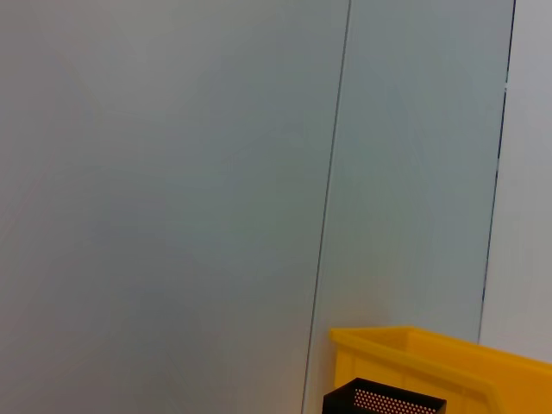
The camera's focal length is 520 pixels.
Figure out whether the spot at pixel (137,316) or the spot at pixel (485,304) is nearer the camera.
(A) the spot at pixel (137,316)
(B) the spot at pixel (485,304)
A
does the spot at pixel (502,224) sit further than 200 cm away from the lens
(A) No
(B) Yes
A
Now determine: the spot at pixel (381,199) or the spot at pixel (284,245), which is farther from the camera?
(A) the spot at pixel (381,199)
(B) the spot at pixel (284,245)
A
